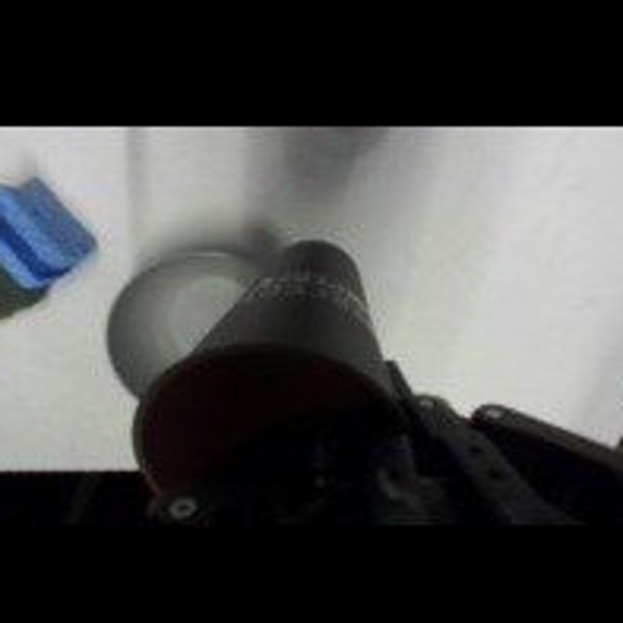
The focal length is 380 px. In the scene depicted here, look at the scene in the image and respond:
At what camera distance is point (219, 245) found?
37.1cm

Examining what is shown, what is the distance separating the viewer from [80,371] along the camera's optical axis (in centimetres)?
40.4

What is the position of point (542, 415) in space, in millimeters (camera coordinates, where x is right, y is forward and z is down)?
(309, 502, 140)

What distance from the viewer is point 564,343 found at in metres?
0.458

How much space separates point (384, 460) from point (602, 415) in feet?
1.919

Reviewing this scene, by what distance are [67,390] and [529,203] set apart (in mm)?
519

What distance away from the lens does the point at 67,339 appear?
1.279 ft

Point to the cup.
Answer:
[283, 374]

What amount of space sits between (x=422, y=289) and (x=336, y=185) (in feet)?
0.468

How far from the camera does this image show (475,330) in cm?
43.8

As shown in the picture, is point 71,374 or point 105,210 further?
point 71,374

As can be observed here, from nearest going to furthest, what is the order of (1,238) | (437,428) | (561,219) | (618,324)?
(437,428), (1,238), (561,219), (618,324)

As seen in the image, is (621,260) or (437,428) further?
(621,260)

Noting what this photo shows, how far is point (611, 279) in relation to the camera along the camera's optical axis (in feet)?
1.413

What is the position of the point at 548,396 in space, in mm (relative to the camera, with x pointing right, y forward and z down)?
(309, 490, 112)

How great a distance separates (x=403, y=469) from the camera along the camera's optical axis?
8.3 centimetres

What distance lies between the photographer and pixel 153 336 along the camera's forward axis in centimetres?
37.5

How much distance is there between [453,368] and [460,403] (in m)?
0.055
